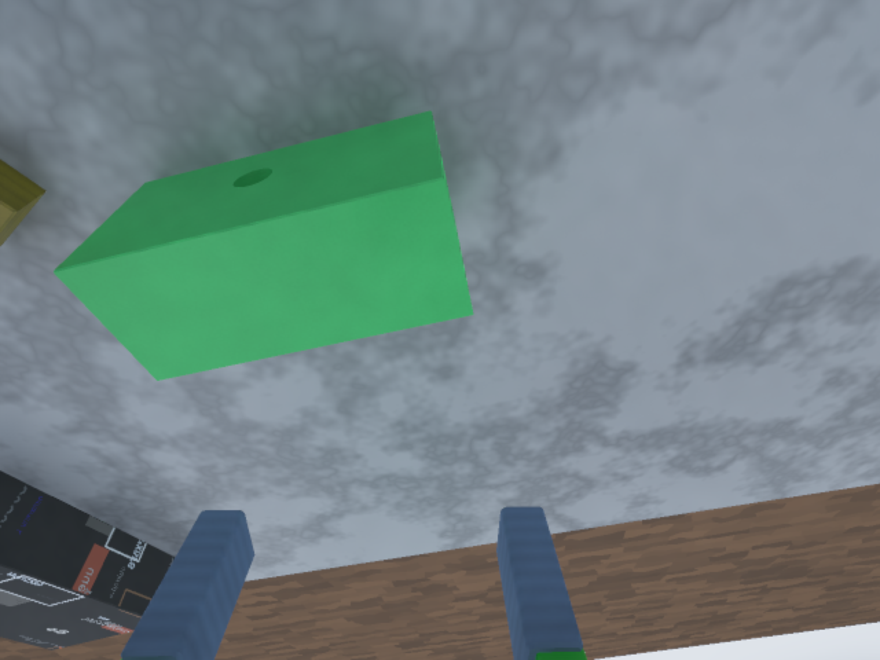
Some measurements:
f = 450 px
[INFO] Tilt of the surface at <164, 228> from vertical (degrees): 0
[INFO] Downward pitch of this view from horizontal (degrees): 49
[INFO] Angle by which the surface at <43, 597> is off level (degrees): 0
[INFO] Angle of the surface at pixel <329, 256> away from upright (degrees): 90
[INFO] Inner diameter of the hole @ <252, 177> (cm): 1.3
